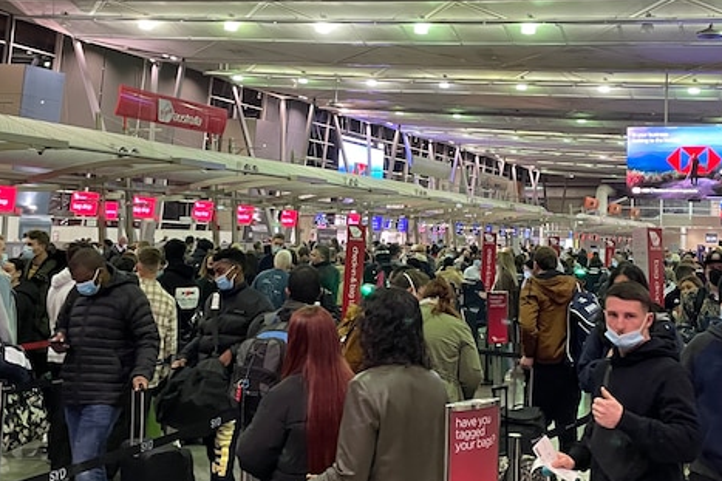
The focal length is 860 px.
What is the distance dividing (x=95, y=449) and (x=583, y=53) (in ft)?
53.0

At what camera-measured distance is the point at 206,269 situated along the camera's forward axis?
9.42 metres

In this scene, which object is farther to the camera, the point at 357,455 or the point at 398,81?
the point at 398,81

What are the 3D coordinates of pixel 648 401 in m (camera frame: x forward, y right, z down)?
(3.11, 1.06, 0.59)

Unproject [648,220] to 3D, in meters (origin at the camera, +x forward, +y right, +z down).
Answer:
(42.63, 14.52, -1.02)

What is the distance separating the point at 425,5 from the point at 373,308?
15.4 metres

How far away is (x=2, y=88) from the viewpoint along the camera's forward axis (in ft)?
48.7

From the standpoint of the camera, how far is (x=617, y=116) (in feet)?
94.4

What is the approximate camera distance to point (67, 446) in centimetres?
696

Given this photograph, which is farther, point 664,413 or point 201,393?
point 201,393

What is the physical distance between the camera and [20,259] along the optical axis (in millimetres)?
8490

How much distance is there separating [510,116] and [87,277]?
2652 centimetres

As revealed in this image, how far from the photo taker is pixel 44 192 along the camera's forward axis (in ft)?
65.5

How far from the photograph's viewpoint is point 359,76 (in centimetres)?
2495

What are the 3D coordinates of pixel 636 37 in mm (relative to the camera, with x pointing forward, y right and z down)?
(17841, 5824, -4283)

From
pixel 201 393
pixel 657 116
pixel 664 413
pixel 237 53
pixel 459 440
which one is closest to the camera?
pixel 459 440

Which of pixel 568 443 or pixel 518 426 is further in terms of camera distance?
pixel 568 443

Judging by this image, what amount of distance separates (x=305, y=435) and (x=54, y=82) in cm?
1371

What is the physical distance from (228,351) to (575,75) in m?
19.1

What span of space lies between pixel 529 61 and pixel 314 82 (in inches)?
320

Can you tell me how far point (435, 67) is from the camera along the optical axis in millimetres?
21403

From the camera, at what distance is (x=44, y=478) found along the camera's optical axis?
3.90 m

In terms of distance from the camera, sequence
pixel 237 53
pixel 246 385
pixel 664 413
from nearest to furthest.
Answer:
pixel 664 413, pixel 246 385, pixel 237 53
